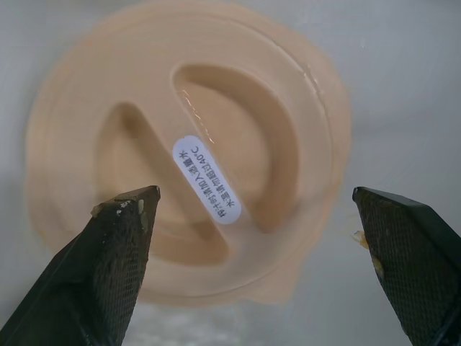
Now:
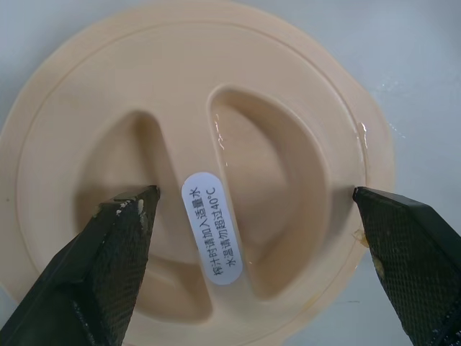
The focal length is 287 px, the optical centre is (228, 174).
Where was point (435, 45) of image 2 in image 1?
out of view
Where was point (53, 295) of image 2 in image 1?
on the gripper
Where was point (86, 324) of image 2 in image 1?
on the gripper
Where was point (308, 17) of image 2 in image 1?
out of view
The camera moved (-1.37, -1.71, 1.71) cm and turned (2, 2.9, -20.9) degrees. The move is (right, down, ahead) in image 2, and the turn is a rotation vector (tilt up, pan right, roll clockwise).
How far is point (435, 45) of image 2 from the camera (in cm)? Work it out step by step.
Match in image 1: out of view, so can't triangulate
Depth by eye ≈ 11.5 cm
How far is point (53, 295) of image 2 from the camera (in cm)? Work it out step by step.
Match in image 1: it moves with the camera, so can't triangulate
Depth by eye ≈ 5.5 cm
